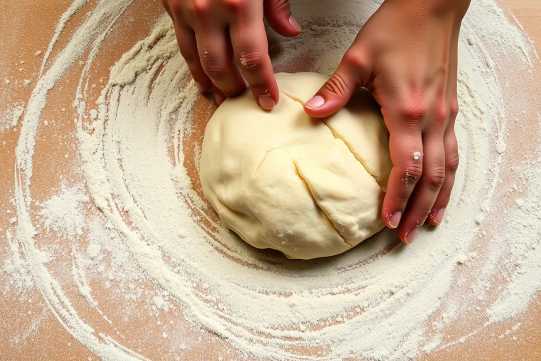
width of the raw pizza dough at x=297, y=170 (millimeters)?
148 mm
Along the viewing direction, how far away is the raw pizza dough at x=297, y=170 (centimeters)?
36.5 cm
